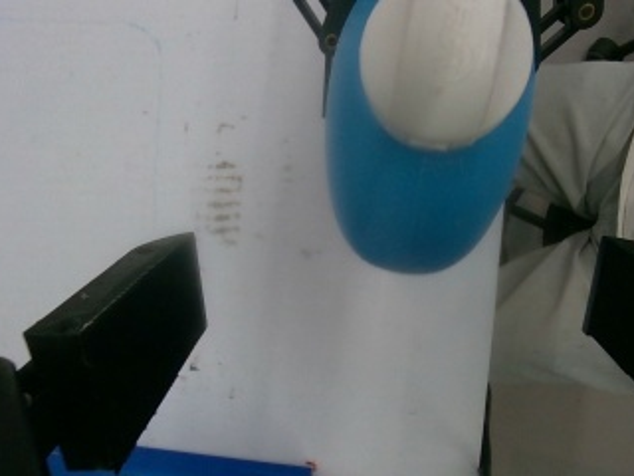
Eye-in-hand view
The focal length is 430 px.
From where this photo was taken, how far away is the bottle @ (426, 199)? Roughly is fine. Don't use digits. Answer: four inches
What's the camera's distance to the surface at (98, 367)? Roughly is fine. Don't use digits. Answer: three inches
please estimate depth for the surface at (131, 383)
Roughly is fine. Don't use digits. Answer: three inches
Any idea how far the surface at (543, 167) is from the surface at (468, 141)? Roughly is fine. Don't use digits. Answer: eighteen inches
how far past the surface at (468, 141) is the surface at (543, 167), depth-wise
Roughly is fine. Don't use digits. Answer: fifteen inches
Could you check if the surface at (619, 332) is closer to the camera than 2 inches? Yes or no? Answer: no
Check whether the distance from the camera to the surface at (179, 62) is below 10 inches. Yes or no? Answer: no
Can you tell how far the surface at (488, 242) is from the camera? Roughly is fine. Don't use digits. Answer: fourteen inches
